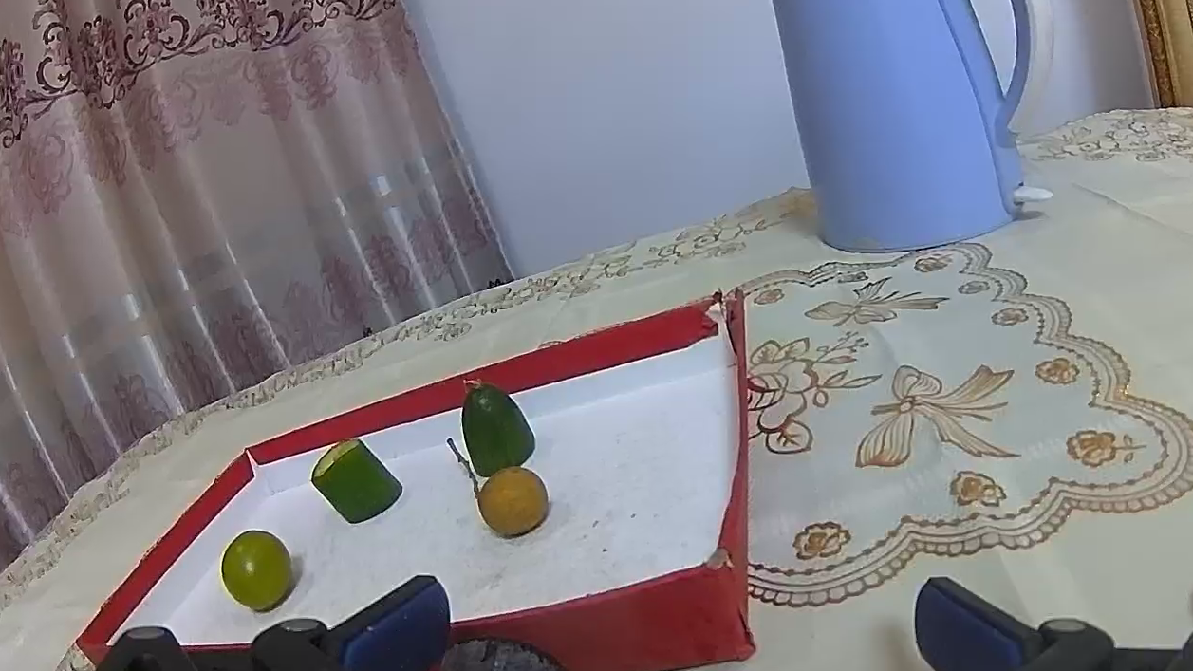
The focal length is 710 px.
If the blue kettle were knocked straight sideways toward the closer of the photo's left and right edges, which edge would it head for, right or left?
Answer:
right
When the blue kettle is dragged toward the photo's centre, which side of it trails, left or right?
Answer:
right
